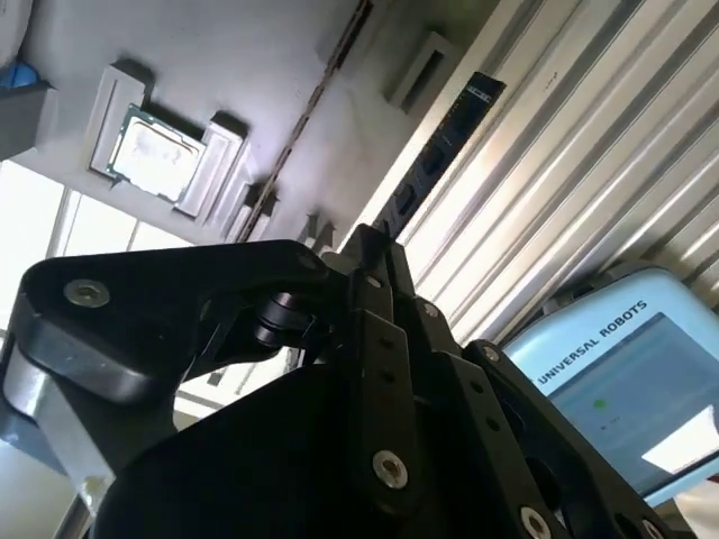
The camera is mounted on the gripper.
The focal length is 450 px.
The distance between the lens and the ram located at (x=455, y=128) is 14.1 centimetres.
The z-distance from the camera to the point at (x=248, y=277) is 9.6 centimetres.
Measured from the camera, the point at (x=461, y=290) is 28.1 centimetres away.
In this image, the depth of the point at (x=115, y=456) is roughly 6.1 centimetres.
